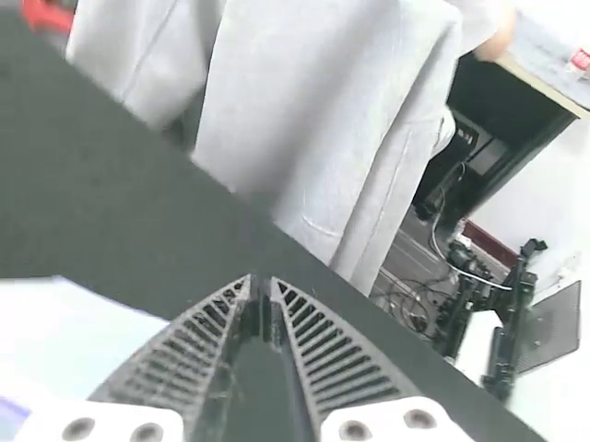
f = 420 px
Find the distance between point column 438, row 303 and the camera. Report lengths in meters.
Point column 438, row 303 appears at a camera distance of 1.560 meters.
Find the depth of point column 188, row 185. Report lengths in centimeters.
In this image, the depth of point column 188, row 185 is roughly 48.8 centimeters.
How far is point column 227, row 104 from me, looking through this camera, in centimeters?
Looking through the camera, point column 227, row 104 is about 67.9 centimeters away.
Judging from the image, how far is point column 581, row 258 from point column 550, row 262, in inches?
Point column 581, row 258 and point column 550, row 262 sit about 6.6 inches from each other.
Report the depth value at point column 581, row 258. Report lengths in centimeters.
The range from the camera to point column 581, row 258 is 143.9 centimeters.
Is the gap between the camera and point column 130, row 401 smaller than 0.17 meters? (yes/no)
yes
